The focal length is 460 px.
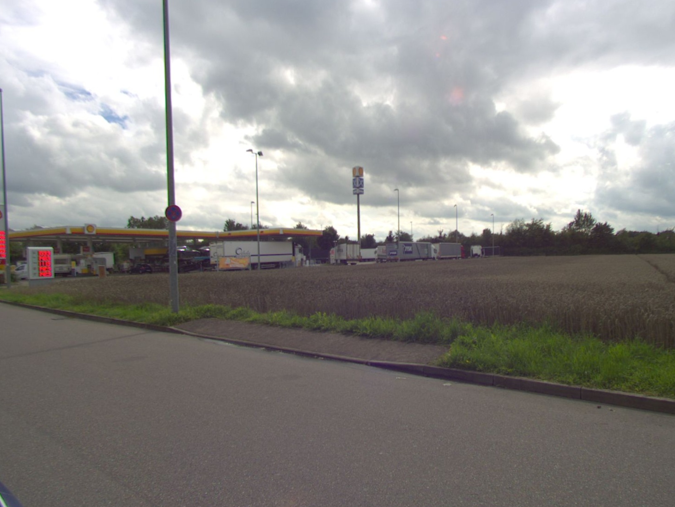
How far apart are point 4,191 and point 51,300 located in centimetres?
1560

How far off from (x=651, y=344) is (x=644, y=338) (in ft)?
2.25

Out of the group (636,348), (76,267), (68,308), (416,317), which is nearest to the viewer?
(636,348)

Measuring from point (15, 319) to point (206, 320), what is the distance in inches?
320

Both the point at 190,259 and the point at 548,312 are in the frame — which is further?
the point at 190,259

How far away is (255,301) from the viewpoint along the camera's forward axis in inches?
455

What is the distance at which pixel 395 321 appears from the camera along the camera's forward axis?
809 cm

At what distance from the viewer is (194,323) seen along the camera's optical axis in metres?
11.1

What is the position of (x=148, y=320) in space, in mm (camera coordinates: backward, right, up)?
(-11756, -4712, -1639)

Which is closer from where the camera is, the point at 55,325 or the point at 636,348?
the point at 636,348

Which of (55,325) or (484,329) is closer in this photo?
(484,329)

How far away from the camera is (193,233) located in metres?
67.9

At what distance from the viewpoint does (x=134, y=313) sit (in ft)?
41.3

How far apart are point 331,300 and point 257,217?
39.3 meters

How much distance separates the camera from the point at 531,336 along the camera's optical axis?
21.2 ft

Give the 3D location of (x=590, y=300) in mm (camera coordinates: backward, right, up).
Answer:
(-6696, 3787, -685)

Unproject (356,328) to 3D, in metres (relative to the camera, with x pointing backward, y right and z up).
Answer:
(-8.48, 0.37, -1.34)

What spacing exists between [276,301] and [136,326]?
3.67 metres

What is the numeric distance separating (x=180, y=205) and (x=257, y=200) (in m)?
36.8

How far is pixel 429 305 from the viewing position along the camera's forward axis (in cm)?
854

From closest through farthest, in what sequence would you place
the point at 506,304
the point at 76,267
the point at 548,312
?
1. the point at 548,312
2. the point at 506,304
3. the point at 76,267

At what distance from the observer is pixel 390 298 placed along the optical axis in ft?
29.6

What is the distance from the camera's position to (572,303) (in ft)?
22.5
